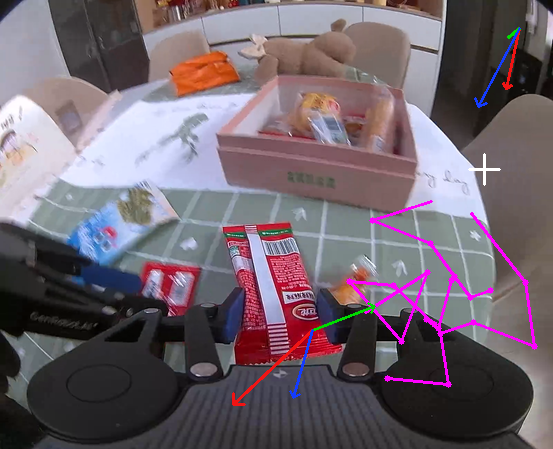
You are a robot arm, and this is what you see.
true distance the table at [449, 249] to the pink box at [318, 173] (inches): 5.9
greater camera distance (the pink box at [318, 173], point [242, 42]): point [242, 42]
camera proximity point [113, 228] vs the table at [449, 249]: table at [449, 249]
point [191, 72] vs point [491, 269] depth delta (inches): 11.7
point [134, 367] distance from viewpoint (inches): 2.0
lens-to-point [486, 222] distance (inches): 8.9
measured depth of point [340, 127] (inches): 11.3
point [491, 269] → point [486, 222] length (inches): 2.7
